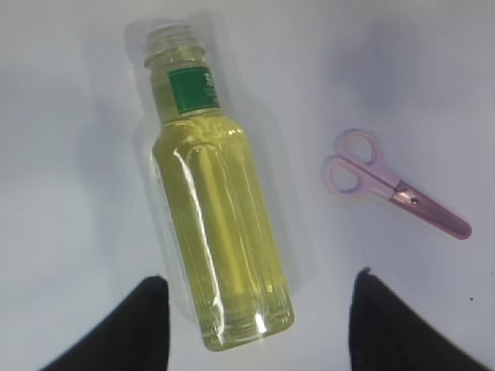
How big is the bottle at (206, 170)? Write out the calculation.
True size ≈ 22.6 cm
Edge pixels: (167, 24), (252, 339)
Apparent size = √((252 − 167)² + (339 − 24)²) = 326 px
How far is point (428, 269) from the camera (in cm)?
37.7
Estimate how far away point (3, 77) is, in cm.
34.3
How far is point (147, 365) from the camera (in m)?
0.098
